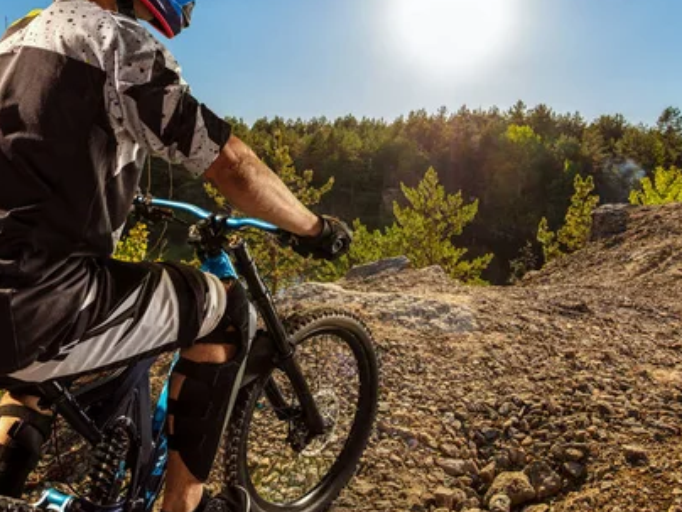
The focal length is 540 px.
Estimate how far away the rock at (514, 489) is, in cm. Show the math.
Edges: (486, 493), (536, 493)
True span ≈ 29.6 cm
Apparent span = 536 - 486 = 50 px
Distance = focal length * true span / apparent span = 540 * 29.6 / 50 = 319.7 cm
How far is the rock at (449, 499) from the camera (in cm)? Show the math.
Edges: (432, 493), (466, 498)
True span ≈ 20.3 cm
Apparent span = sqrt((466 - 432)^2 + (498 - 493)^2) = 34 px
Distance = focal length * true span / apparent span = 540 * 20.3 / 34 = 322.4 cm
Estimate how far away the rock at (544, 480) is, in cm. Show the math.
Edges: (537, 461), (553, 496)
True span ≈ 23.2 cm
Apparent span = sqrt((553 - 537)^2 + (496 - 461)^2) = 38 px
Distance = focal length * true span / apparent span = 540 * 23.2 / 38 = 329.7 cm
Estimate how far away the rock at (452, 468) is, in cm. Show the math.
Edges: (435, 461), (469, 464)
True span ≈ 21.6 cm
Apparent span = sqrt((469 - 435)^2 + (464 - 461)^2) = 34 px
Distance = focal length * true span / apparent span = 540 * 21.6 / 34 = 343.1 cm
